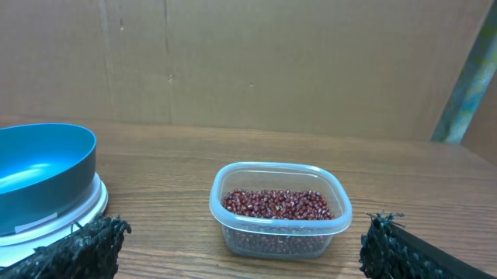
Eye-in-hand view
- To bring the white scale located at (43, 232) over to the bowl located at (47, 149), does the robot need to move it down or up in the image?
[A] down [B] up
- B
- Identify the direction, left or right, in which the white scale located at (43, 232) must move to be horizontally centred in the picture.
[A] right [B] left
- A
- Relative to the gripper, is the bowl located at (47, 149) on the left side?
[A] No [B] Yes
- B
